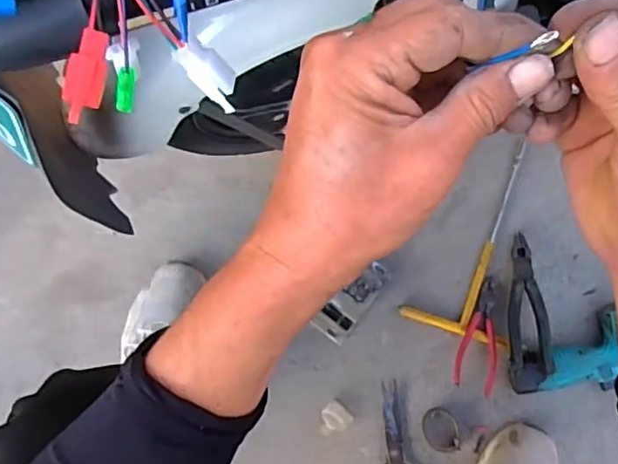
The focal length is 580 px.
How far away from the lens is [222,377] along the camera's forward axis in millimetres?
241

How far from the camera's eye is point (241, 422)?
0.264 metres

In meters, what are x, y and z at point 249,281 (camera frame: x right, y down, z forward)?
(-0.023, 0.020, 0.237)

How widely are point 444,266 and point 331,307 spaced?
164mm

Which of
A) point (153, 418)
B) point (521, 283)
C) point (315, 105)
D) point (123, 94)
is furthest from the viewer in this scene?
point (521, 283)

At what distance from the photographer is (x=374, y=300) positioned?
30.63 inches

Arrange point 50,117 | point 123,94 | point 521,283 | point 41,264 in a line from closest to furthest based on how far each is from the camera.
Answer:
point 123,94 → point 50,117 → point 521,283 → point 41,264

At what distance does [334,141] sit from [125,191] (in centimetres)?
67.3

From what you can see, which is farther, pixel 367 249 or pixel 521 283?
pixel 521 283

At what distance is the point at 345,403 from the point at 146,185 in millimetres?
406

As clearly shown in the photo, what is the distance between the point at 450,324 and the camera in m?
0.779

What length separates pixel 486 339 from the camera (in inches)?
30.05

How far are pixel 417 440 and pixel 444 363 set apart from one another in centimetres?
10.6

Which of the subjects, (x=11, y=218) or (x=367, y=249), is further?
(x=11, y=218)

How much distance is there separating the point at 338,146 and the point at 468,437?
0.656 metres

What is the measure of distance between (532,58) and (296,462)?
27.25 inches

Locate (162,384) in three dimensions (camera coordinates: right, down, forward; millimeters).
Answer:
(-58, 61, 241)

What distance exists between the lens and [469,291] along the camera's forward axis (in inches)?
30.57

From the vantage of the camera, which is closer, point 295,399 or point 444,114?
point 444,114

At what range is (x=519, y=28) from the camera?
207 millimetres

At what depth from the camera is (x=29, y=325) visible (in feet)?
2.737

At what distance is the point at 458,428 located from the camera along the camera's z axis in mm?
755

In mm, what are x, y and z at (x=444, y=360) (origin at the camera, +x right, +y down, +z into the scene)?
(182, 172, 773)
